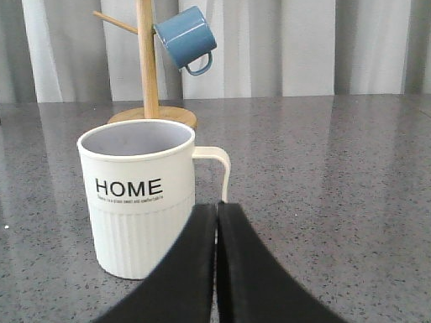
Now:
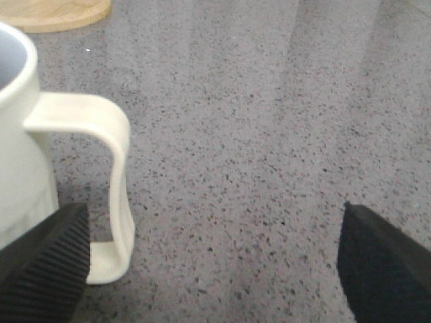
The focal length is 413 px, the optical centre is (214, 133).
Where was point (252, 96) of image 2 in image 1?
[293, 168]
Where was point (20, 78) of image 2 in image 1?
[190, 139]
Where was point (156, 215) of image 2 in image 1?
hidden
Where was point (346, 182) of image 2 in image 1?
[353, 210]
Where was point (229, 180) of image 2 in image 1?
[280, 210]
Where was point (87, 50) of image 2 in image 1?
hidden
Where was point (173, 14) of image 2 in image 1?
[238, 124]
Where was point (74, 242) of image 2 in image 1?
on the gripper
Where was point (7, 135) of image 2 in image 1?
[187, 158]
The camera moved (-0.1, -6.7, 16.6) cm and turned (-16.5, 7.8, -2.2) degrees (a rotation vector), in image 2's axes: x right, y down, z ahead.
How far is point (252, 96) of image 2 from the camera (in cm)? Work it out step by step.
Match in image 1: (293, 168)
Lens distortion: small
Without the rotation = (293, 168) rotated by (16.5, -7.8, 2.2) degrees = (237, 50)
Shift in y = 50 − 96 = -46 px
Pixels from centre = 50 − 133 = -83 px
Depth = (focal length × move down − pixels from centre × move ahead) ÷ shift = (413 × (-6.7) − (-83) × 16.6) ÷ (-46) = (-2767.1 − (-1377.8)) ÷ (-46) = -1389.3 ÷ (-46) = 30.2 cm
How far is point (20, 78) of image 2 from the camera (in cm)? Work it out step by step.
Match in image 1: (190, 139)
Lens distortion: small
Without the rotation = (190, 139) rotated by (16.5, -7.8, 2.2) degrees = (132, 14)
Shift in x = 132 − 20 = 112 px
Pixels from centre = 132 − 214 = -82 px
Depth = (focal length × move right − pixels from centre × move ahead) ÷ shift = (413 × (-0.1) − (-82) × 16.6) ÷ 112 = (-41.3 − (-1361.2)) ÷ 112 = 1319.9 ÷ 112 = 11.8 cm
